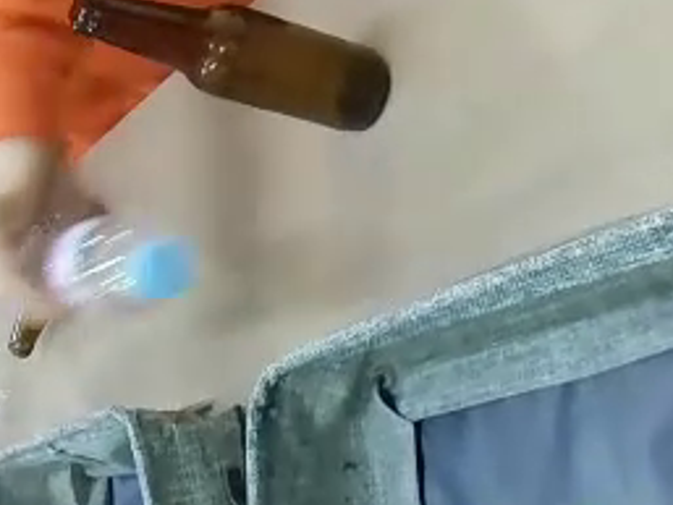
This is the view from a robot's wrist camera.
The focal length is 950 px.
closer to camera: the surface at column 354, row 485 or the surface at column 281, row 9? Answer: The surface at column 354, row 485
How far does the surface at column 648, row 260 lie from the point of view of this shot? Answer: 32.1cm
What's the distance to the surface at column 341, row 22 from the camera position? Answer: 61.0cm
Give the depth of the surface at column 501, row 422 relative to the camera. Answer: 44.7cm
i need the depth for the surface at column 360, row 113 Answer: 55.8cm
